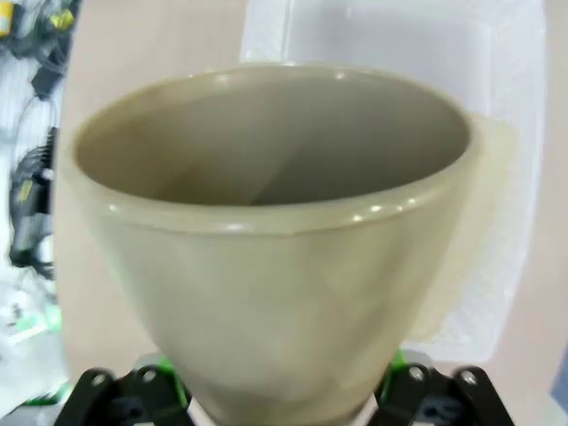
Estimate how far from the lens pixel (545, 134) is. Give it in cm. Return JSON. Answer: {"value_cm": 25}
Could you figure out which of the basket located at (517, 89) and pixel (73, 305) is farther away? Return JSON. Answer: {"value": "pixel (73, 305)"}
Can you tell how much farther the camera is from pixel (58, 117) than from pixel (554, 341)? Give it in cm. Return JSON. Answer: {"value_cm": 23}
